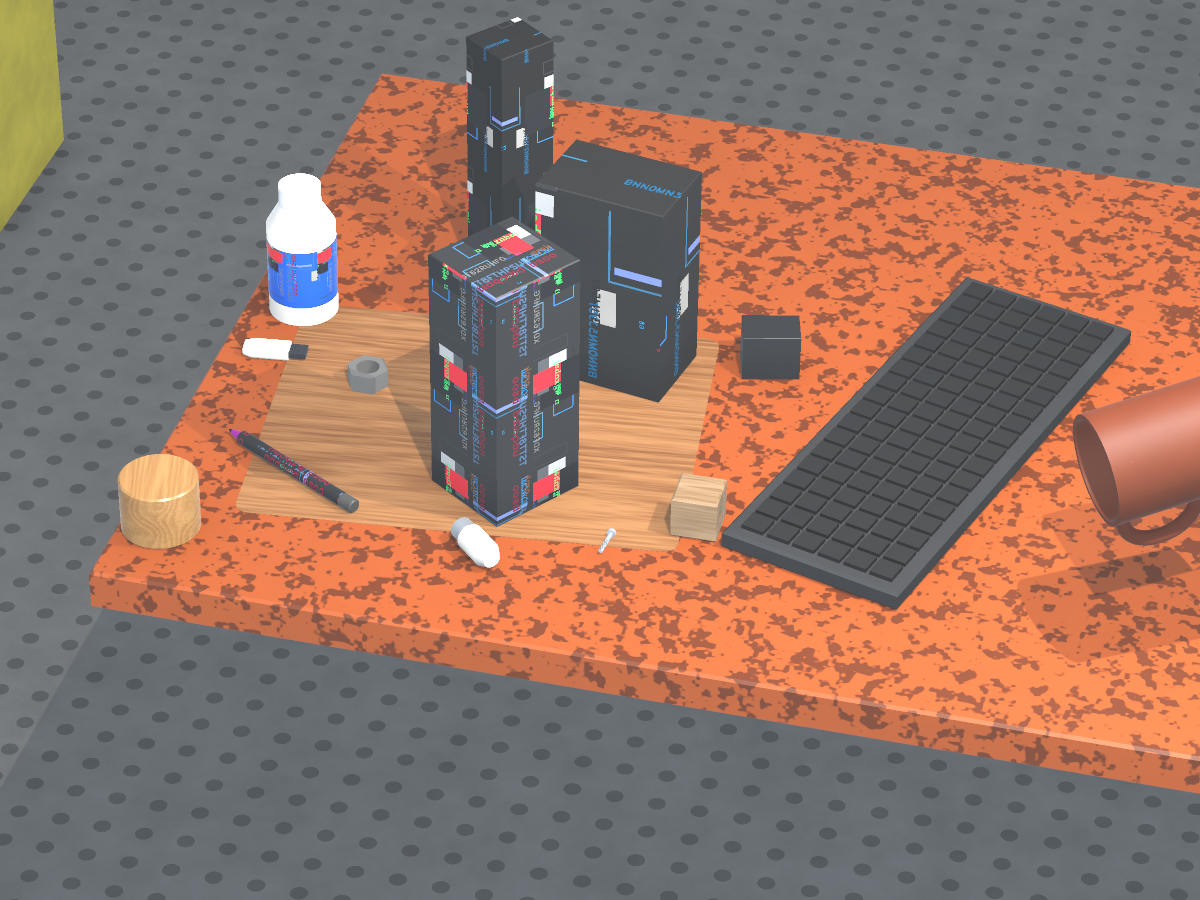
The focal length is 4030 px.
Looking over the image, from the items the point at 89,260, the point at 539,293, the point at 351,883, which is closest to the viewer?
the point at 539,293

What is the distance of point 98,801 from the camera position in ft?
11.502

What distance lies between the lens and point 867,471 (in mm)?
2698

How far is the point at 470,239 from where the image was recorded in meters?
2.620

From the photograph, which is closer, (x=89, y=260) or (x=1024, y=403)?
(x=1024, y=403)

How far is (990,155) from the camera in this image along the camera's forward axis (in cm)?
438.4

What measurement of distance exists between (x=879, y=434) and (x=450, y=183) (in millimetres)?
455

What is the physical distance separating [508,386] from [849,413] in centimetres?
27.0

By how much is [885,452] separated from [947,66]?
188.2 centimetres

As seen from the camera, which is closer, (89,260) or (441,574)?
(441,574)

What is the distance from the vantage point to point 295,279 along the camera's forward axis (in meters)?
2.838

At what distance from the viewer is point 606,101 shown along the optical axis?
175.88 inches

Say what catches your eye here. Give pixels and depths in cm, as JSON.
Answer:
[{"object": "cylinder", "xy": [159, 501], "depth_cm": 262.5}, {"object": "pen", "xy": [296, 470], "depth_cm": 270.6}]

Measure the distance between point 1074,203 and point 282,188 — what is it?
23.82 inches

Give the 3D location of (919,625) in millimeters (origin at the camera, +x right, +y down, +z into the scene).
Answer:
(205, 113, 2592)

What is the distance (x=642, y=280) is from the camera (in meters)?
2.736

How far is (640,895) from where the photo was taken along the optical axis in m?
3.415

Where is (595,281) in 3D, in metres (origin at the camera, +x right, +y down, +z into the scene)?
(-0.003, -0.115, 2.754)
